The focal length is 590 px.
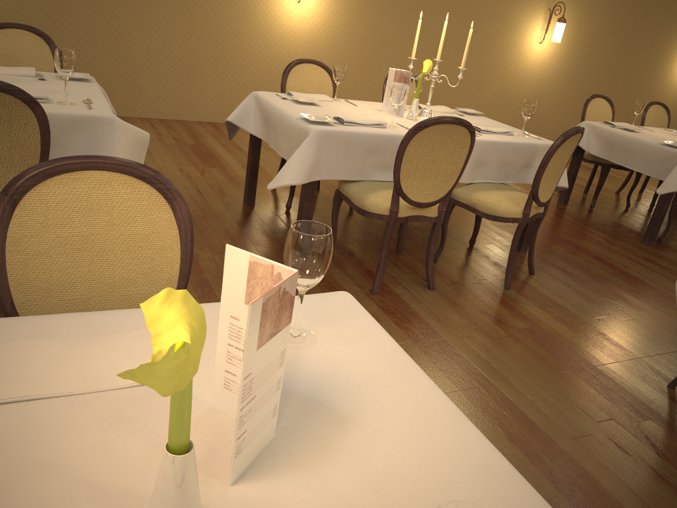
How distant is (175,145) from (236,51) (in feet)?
4.83

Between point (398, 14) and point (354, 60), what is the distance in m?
0.71

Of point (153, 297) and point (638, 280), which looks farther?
point (638, 280)

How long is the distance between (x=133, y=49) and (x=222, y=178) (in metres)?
2.05

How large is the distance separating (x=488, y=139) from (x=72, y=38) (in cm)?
396

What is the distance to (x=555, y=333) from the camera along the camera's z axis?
298 centimetres

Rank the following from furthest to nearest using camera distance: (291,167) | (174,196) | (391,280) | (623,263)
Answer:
(623,263) > (391,280) > (291,167) > (174,196)

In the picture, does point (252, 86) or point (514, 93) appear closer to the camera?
point (252, 86)

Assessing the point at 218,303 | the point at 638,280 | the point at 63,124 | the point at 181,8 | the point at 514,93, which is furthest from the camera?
the point at 514,93

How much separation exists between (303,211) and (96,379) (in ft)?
7.42

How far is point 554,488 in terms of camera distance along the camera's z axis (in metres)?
1.95

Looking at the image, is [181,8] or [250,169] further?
[181,8]

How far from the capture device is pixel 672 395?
2.60m

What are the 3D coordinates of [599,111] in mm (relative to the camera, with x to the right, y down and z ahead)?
(2465, -1343, 5527)

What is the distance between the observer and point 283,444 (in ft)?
2.81

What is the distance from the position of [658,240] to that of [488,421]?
10.8 ft

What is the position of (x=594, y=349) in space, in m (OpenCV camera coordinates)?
(1.26, 0.47, 2.89)

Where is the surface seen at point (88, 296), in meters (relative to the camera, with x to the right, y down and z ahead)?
(-0.57, 0.10, 1.35)

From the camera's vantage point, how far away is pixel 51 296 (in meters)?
1.31

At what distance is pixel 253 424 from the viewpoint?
776mm

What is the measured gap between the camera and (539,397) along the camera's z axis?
243cm

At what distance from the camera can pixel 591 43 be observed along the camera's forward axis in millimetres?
7905

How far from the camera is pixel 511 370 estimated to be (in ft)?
8.48
